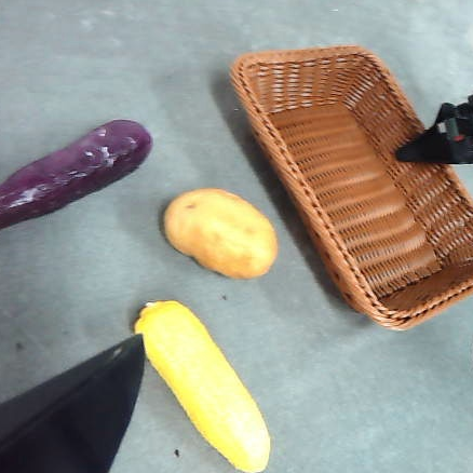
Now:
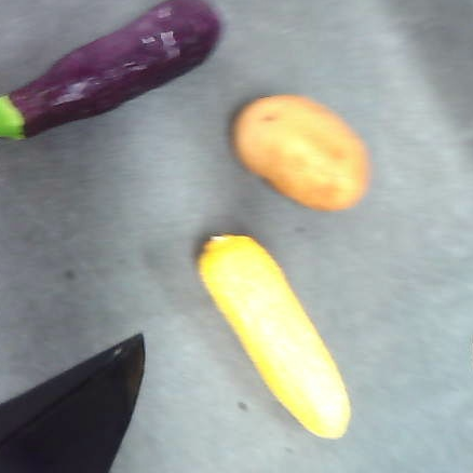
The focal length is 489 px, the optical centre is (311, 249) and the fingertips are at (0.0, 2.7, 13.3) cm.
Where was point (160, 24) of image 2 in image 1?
[98, 141]
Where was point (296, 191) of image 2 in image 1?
[217, 263]
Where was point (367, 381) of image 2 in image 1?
[290, 423]
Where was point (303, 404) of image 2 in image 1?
[229, 439]
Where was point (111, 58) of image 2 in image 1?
[59, 169]
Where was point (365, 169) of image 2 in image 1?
[273, 241]
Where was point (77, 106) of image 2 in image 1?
[29, 207]
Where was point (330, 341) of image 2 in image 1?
[254, 389]
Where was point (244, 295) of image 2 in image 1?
[173, 348]
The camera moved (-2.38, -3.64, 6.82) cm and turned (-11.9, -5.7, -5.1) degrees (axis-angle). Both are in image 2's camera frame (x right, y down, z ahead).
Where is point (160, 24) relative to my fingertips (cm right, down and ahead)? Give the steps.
Same point in image 1: (98, 141)
Lens distortion: small
Without the rotation = (98, 141) rotated by (11.9, 5.7, 5.1) degrees = (156, 17)
Disparity in y = 17 - 24 = -7 px, too small to triangulate
Depth by eye ≈ 30.2 cm
Right of the camera = (x - centre x) · depth / focal length = (160 - 311) · 30.2 / 489 = -9.3 cm
Down from the camera = (y - centre y) · depth / focal length = (24 - 249) · 30.2 / 489 = -13.9 cm
Offset = (right, down, depth) - fingertips = (-9.3, -13.9, 30.2) - (0.0, 2.7, 13.3) = (-9.3, -16.6, 16.9) cm
Would closing now pinch that exact spot? no
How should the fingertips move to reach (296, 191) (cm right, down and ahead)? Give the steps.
Same point in image 1: (217, 263)
Lens distortion: small
Without the rotation = (217, 263) rotated by (11.9, 5.7, 5.1) degrees = (269, 155)
Disparity in y = 155 - 191 = -36 px
Pixels from centre = 155 - 249 = -94 px
Depth = (focal length · move down - pixels from centre · move ahead) / disparity = (489 · (-3.64) - (-94) · 6.82) / (-36) = (-1779.96 - (-641.08)) / (-36) = -1138.88 / (-36) = 31.6 cm
Right of the camera = (x - centre x) · depth / focal length = (296 - 311) · 31.6 / 489 = -1.0 cm
Down from the camera = (y - centre y) · depth / focal length = (191 - 249) · 31.6 / 489 = -3.7 cm
Offset = (right, down, depth) - fingertips = (-1.0, -3.7, 31.6) - (0.0, 2.7, 13.3) = (-1.0, -6.4, 18.3) cm
Would closing now pinch that exact spot? no
